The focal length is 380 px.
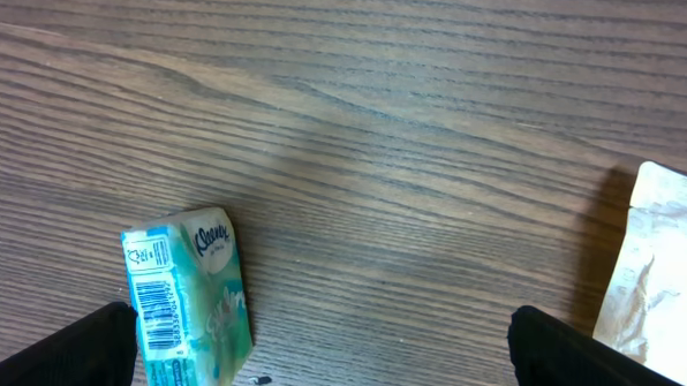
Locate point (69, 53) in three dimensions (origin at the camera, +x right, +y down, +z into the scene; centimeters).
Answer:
(-13.2, -6.7, 17.4)

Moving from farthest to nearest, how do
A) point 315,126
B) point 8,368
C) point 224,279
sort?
point 315,126, point 224,279, point 8,368

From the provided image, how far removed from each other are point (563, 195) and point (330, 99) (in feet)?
0.410

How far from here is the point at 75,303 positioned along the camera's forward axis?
18.1cm

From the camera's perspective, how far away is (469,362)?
7.55 inches

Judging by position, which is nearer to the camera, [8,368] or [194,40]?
[8,368]

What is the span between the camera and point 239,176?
0.594 feet

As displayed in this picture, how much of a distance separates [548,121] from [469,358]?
125 millimetres

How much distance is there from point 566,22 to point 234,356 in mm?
221

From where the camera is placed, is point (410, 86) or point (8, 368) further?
point (410, 86)

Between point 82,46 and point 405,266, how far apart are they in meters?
0.190

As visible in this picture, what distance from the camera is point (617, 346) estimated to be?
0.523ft

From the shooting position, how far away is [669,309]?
0.149 meters

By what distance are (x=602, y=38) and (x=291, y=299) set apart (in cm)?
20.0

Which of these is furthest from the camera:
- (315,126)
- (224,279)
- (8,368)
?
(315,126)

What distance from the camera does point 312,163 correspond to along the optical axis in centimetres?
18.2

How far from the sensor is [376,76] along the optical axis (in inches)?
7.13

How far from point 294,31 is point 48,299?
7.06 inches

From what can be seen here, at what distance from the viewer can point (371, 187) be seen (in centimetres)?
18.4

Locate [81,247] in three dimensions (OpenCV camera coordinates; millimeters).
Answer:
(-129, 27, 179)

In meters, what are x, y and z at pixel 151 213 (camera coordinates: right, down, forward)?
(-0.094, 0.010, 0.180)

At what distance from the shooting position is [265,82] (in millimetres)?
179

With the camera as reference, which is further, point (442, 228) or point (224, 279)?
point (442, 228)
